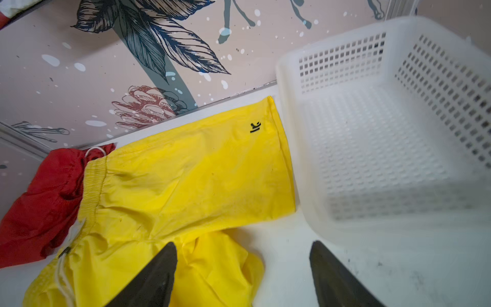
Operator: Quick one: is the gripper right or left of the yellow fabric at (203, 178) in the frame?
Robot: right
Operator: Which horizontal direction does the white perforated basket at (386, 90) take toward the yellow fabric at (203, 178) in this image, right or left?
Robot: left
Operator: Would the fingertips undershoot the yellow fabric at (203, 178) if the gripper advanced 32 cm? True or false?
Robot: false
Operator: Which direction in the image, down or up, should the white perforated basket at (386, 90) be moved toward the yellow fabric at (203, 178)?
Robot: down
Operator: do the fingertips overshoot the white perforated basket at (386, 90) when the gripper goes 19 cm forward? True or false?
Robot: false
